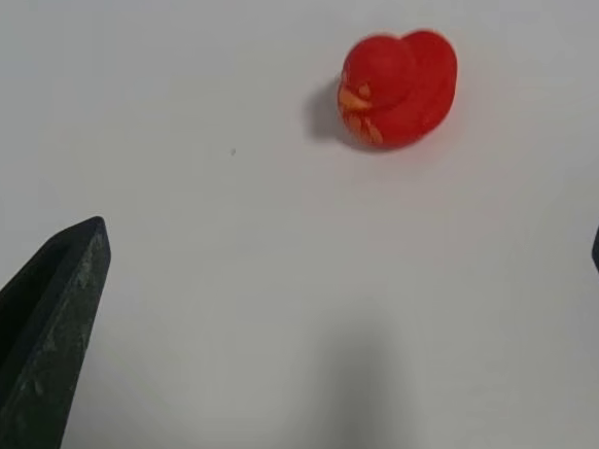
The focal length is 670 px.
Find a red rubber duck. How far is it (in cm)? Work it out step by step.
Position in the image: (399, 88)
Endpoints: (337, 89), (455, 89)
Size in the image = 455 - 337 = 118 px
Physical size ≈ 4.5 cm
Distance = focal length · physical size / size in the image = 670 · 4.5 / 118 = 25.6 cm
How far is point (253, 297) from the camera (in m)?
0.243
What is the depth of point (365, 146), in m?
0.264
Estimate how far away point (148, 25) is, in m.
0.318
